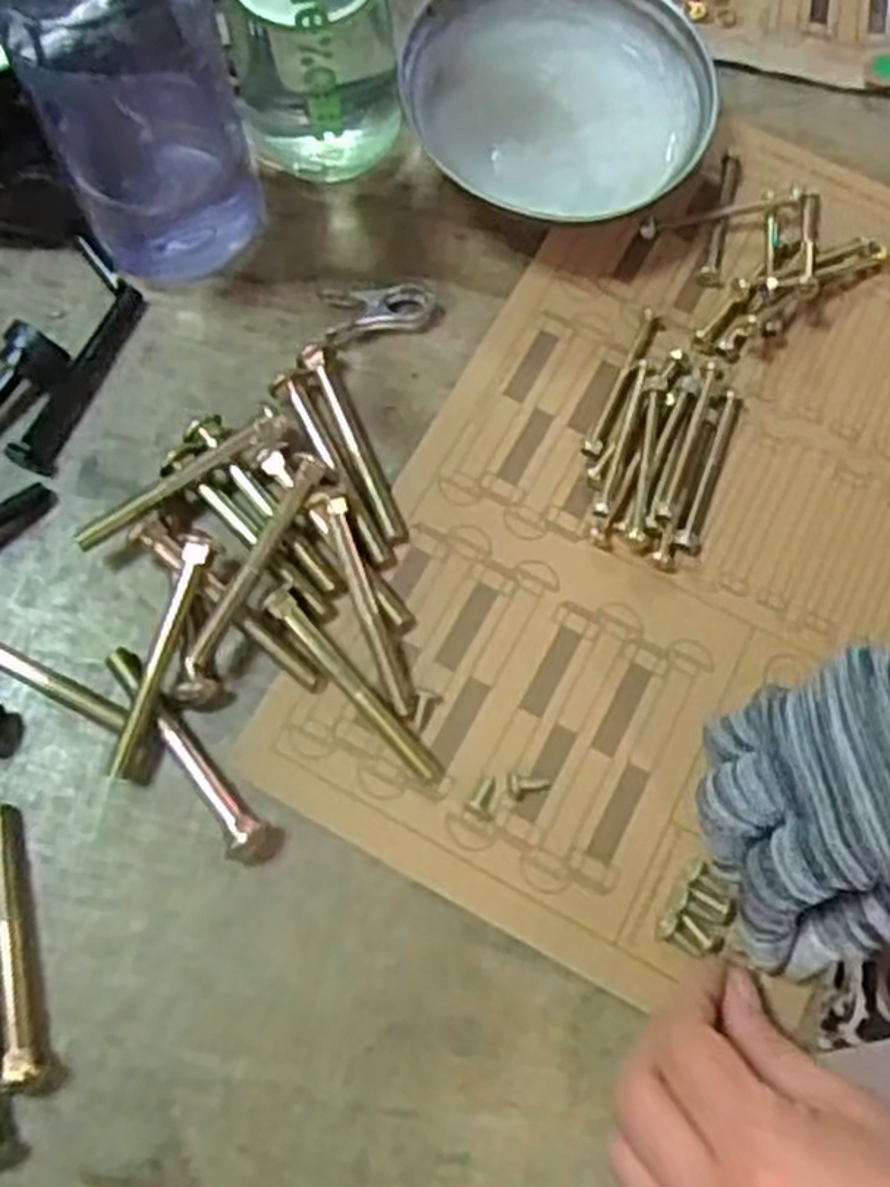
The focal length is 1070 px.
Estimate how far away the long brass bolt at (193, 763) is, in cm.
40.8
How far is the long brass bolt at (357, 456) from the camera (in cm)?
45.5
